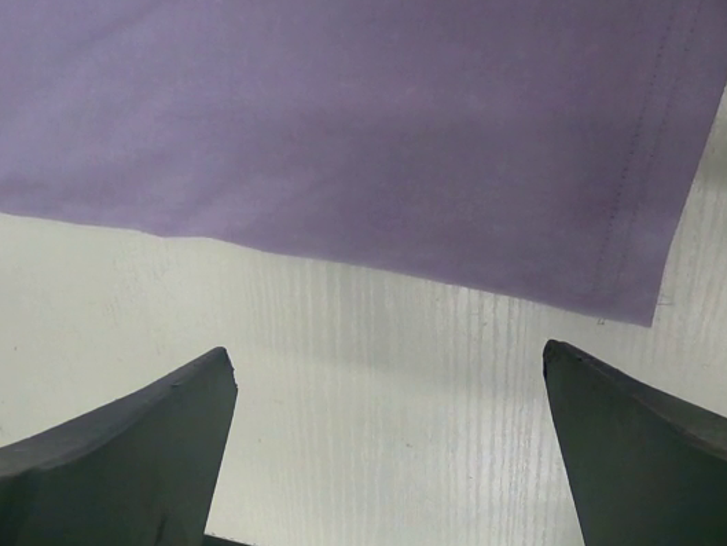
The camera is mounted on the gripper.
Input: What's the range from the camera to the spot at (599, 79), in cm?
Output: 15.2 centimeters
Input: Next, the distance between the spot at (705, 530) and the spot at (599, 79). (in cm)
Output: 12.5 centimeters
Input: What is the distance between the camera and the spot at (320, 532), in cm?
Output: 25.5 centimeters
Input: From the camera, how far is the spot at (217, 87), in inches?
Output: 7.6 inches
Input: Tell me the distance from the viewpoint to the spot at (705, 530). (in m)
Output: 0.070 meters
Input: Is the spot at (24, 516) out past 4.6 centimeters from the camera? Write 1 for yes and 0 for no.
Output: 1
